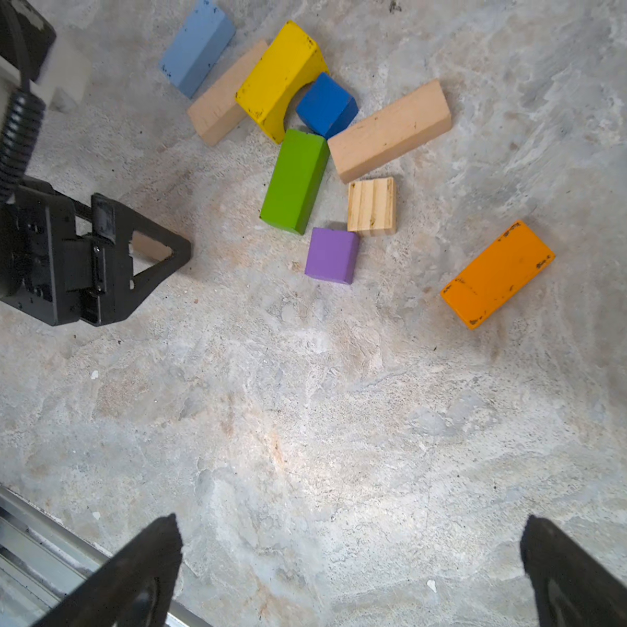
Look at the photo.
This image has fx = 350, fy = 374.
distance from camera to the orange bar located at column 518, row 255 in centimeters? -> 19.7 centimetres
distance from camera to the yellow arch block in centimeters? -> 22.5 centimetres
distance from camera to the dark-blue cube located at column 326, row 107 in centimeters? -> 23.0 centimetres
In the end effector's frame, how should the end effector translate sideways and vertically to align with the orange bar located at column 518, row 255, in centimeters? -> 9.8 centimetres right / 3.8 centimetres up
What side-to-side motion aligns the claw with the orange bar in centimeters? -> 9.8 centimetres right
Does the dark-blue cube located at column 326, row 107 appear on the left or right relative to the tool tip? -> Left
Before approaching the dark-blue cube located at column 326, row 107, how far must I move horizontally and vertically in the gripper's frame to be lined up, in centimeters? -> 1.1 centimetres left / 11.1 centimetres up
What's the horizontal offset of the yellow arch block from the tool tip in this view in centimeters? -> 3.3 centimetres left
